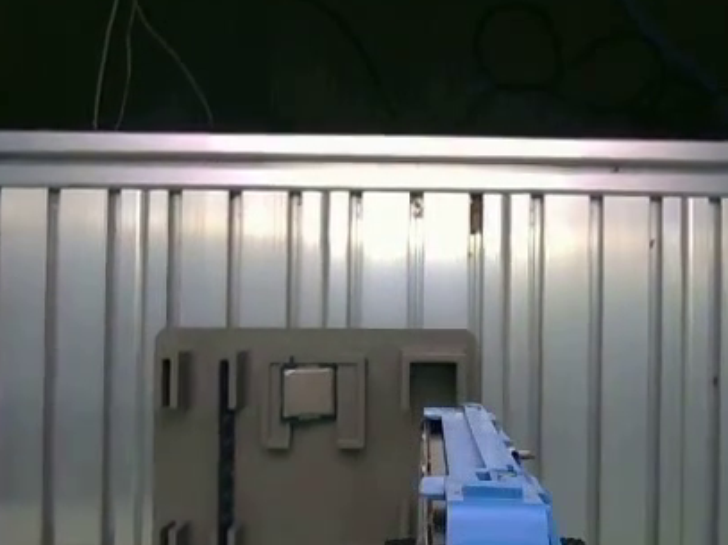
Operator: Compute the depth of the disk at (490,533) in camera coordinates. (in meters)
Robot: 0.119
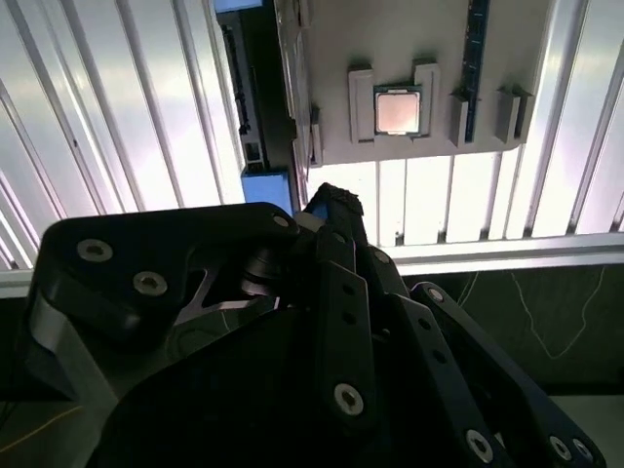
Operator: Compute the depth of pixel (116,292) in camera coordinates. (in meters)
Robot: 0.067
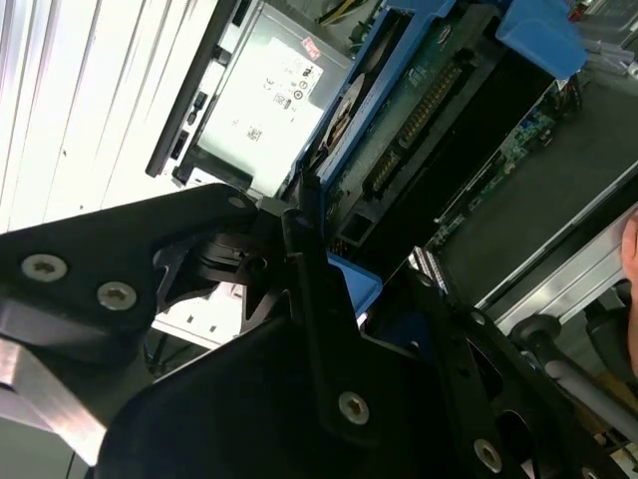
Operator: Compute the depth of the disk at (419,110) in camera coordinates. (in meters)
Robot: 0.107
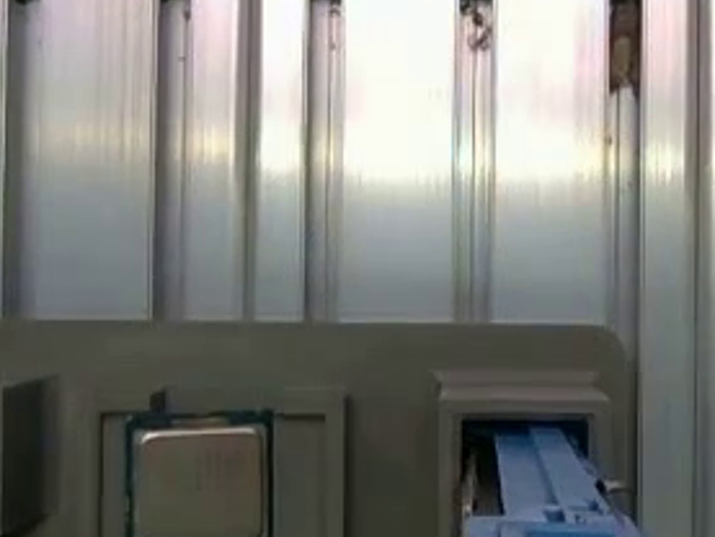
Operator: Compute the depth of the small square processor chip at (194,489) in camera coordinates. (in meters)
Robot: 0.258
